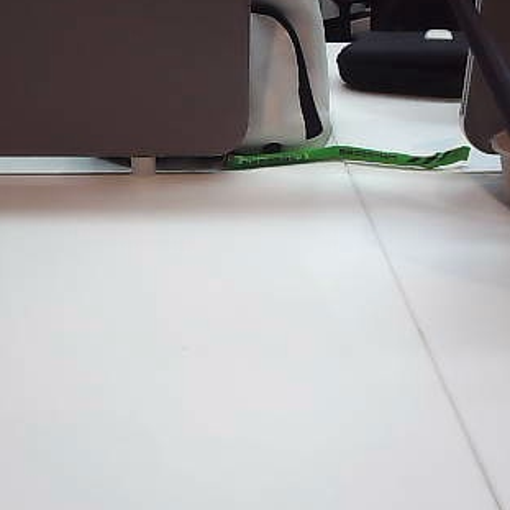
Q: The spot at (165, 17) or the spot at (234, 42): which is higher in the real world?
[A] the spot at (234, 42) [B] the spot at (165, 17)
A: B
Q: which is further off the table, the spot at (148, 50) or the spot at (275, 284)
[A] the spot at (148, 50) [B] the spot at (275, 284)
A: A
